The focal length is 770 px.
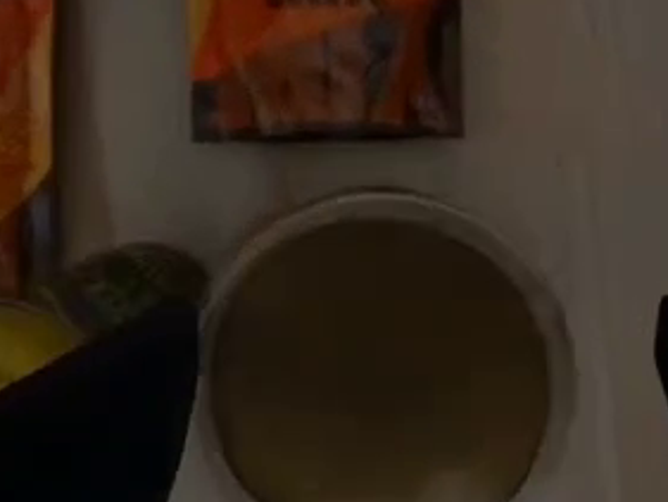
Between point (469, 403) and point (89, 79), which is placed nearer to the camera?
point (469, 403)

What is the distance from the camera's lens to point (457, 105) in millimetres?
209

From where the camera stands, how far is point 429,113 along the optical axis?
0.678 ft

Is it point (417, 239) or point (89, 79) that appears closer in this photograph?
point (417, 239)

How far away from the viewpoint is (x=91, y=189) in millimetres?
225

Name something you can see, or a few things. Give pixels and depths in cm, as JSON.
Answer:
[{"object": "tan-lidded jar", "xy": [381, 374], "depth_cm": 11.5}]

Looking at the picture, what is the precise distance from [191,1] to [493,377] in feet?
0.472

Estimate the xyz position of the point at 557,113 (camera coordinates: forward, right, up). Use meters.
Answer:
(0.222, 0.066, 0.041)

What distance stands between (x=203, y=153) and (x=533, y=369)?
0.448 feet

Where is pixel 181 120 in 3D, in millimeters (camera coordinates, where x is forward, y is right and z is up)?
(223, -44, 38)

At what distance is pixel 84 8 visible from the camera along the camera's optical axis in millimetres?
219

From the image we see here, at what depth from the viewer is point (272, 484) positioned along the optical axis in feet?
0.381

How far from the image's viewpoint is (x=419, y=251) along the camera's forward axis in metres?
0.113

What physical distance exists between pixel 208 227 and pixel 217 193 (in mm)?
10

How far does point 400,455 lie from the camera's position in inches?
4.57

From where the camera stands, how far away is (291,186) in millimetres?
224

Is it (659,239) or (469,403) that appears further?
(659,239)

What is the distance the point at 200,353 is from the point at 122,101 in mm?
131
